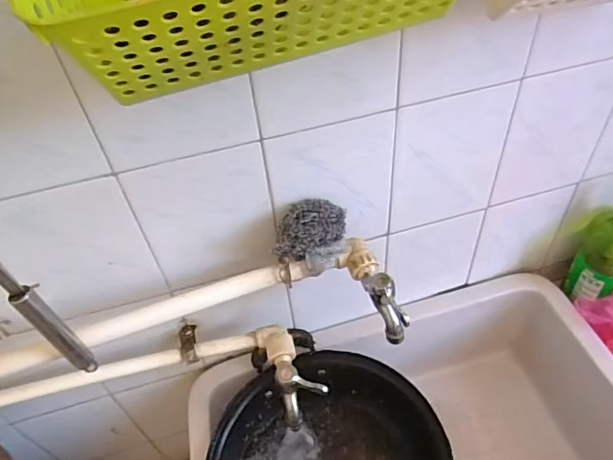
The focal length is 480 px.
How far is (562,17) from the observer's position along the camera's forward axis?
486 mm

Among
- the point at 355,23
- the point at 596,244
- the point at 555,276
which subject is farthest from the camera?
the point at 555,276

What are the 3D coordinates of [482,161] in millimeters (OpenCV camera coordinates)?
(223, -87, 606)

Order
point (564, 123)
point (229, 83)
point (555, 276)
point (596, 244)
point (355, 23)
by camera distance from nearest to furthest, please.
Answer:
point (355, 23) < point (229, 83) < point (564, 123) < point (596, 244) < point (555, 276)

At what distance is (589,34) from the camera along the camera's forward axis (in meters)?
0.515

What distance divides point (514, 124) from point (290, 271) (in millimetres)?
323

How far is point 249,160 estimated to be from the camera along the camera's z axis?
1.677ft

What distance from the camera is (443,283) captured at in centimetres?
77.5

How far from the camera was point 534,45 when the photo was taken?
0.506 meters

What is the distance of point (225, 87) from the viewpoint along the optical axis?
1.477 ft

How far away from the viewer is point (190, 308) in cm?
55.0

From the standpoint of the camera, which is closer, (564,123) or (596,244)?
(564,123)

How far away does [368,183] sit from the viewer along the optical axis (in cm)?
58.4

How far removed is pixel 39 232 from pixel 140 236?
0.340 ft

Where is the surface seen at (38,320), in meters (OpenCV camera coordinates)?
(-0.260, 0.088, 0.463)

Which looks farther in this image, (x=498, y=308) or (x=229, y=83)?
(x=498, y=308)

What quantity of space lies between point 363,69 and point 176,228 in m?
0.276

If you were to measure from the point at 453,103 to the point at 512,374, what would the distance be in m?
0.561

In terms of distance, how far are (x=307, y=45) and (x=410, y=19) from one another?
3.06 inches

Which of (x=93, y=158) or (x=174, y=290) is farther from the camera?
(x=174, y=290)

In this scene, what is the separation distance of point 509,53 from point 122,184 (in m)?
0.427

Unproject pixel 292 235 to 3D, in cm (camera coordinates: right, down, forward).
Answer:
(-1.6, 0.6, 52.5)

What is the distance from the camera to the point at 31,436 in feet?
2.677
